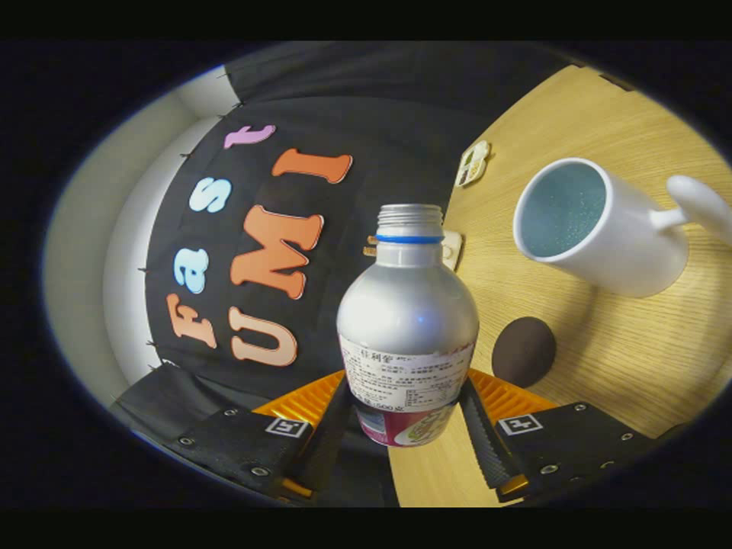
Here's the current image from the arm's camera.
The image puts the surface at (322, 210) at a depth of 33 inches.
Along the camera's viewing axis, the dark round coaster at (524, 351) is 9 inches out.
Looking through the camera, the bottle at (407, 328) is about 4 inches away.
